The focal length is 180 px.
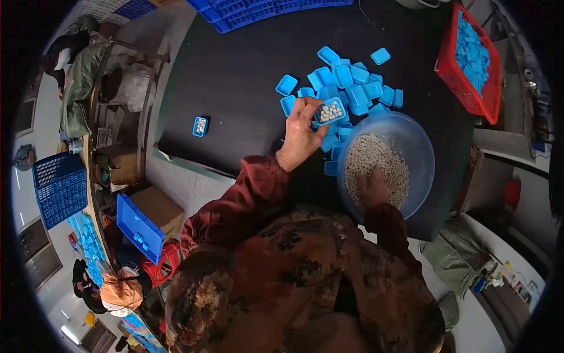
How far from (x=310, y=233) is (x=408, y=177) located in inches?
17.16

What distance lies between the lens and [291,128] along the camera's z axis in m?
0.28

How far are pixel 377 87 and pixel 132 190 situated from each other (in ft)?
6.37

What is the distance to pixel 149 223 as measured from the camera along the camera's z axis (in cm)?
100.0

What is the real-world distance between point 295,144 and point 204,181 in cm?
118.3

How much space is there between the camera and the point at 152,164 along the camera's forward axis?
125.3cm

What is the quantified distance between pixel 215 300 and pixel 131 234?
169.1 centimetres

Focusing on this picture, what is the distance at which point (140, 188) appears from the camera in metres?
1.29

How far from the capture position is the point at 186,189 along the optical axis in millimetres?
1333

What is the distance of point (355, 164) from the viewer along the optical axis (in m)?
0.46

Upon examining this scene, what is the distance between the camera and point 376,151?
1.531ft

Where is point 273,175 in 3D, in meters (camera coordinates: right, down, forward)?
(-0.024, -0.009, 0.298)

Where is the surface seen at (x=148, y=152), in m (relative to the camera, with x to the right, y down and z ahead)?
(-1.254, -0.256, 1.245)

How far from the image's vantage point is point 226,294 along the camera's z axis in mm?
140

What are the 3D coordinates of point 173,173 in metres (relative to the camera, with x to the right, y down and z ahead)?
(-0.948, -0.066, 1.268)

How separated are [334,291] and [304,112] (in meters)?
0.26

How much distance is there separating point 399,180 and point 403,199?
0.06 m

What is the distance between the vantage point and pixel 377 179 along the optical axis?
1.380 ft
